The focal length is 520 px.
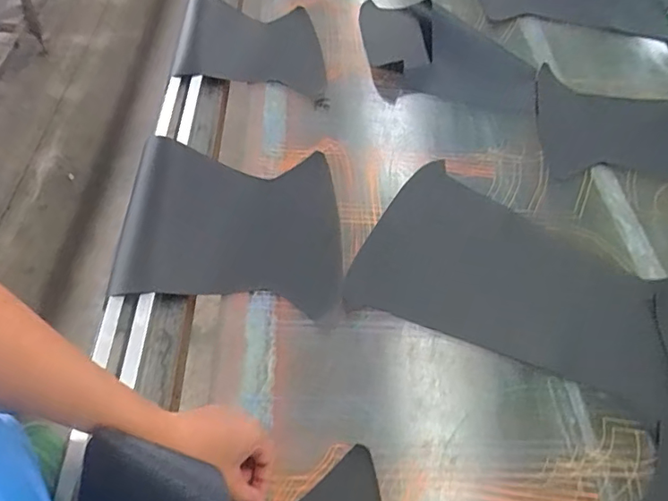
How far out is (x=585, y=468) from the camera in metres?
0.55

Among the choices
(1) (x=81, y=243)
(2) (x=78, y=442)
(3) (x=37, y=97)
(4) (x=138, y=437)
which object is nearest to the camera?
(4) (x=138, y=437)

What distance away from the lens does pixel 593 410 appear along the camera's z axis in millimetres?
595

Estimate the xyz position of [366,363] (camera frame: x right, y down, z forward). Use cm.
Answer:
(3.8, 13.2, 60.7)

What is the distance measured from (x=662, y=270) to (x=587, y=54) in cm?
64.5

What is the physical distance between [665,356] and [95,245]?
1527 millimetres

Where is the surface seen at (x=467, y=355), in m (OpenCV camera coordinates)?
(0.161, 0.126, 0.624)

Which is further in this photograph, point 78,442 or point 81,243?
point 81,243

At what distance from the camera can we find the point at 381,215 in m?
0.74

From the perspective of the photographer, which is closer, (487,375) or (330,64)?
(487,375)

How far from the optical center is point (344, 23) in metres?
1.06

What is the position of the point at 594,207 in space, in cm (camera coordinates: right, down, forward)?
(38.7, -6.5, 77.3)

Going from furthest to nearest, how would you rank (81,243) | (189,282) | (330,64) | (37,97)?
(37,97) > (81,243) > (330,64) > (189,282)

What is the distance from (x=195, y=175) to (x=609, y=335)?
2.004 feet

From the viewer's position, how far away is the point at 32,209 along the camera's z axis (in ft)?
5.47

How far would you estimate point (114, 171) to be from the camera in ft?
5.58

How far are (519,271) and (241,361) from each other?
40.7 centimetres

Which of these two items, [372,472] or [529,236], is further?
[529,236]

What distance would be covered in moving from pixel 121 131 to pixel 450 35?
4.086 feet

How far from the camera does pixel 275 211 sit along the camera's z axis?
0.77 meters

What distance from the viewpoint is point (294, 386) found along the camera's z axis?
591 mm

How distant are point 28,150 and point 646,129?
1.80 meters

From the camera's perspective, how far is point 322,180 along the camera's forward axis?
30.55 inches
